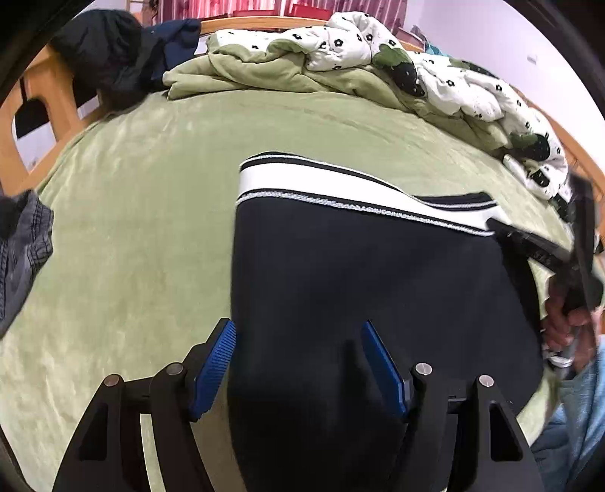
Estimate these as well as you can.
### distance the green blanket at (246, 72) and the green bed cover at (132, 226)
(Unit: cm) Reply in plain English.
Going straight from the green blanket at (246, 72) to the green bed cover at (132, 226) covers 51.1cm.

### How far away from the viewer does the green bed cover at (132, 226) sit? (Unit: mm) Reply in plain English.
Seen from the camera, the green bed cover at (132, 226) lies at a depth of 207mm.

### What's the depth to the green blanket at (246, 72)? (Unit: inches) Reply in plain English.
From the lens, the green blanket at (246, 72) is about 17.3in away.

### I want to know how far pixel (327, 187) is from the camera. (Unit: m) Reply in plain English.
From the viewpoint of this photo, pixel (327, 187) is 0.173m away.

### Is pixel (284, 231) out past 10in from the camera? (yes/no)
no

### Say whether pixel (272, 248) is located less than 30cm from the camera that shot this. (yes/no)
yes

